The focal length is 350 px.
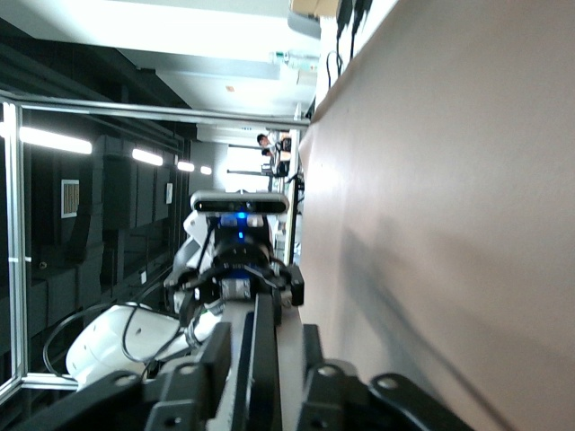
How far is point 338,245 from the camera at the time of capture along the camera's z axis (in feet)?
2.279

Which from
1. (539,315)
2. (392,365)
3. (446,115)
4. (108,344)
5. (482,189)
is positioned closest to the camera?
(539,315)

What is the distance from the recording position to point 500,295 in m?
0.207

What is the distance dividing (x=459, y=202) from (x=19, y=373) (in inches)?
74.85

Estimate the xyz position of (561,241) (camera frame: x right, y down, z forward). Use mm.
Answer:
(132, 12, 167)

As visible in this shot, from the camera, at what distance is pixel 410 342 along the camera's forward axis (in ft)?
1.088

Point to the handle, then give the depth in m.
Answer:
[265, 341], 0.174 m

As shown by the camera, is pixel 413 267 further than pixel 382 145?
No

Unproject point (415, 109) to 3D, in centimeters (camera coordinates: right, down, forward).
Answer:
(12.8, -10.9, 35.2)

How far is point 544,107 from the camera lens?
183mm

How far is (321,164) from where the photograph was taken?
1005mm

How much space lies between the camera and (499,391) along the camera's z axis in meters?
0.203

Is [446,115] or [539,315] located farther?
[446,115]

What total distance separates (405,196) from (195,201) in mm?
225

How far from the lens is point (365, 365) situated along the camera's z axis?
466 mm

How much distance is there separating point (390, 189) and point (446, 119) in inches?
5.33

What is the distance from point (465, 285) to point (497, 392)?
0.069m

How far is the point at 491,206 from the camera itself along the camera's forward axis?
0.221 m
